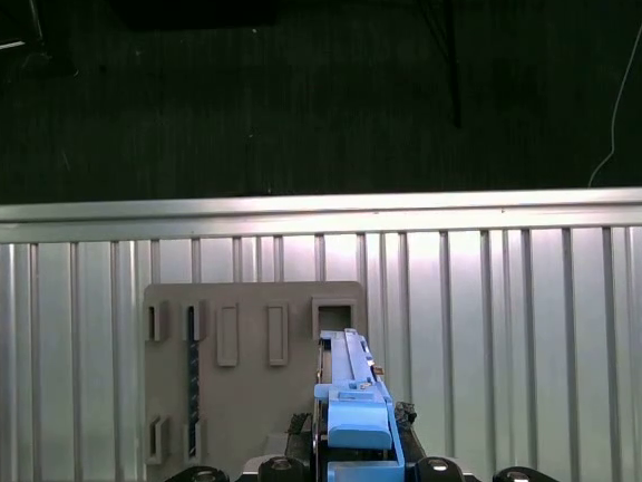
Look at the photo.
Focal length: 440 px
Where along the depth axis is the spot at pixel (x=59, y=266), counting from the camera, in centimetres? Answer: 42.2 cm
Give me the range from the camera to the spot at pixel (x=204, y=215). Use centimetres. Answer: 42.3 cm
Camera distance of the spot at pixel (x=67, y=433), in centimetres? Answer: 41.6 cm
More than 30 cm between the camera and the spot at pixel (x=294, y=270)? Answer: yep
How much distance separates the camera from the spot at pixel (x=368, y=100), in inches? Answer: 49.6 in
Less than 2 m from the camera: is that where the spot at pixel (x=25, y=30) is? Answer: yep
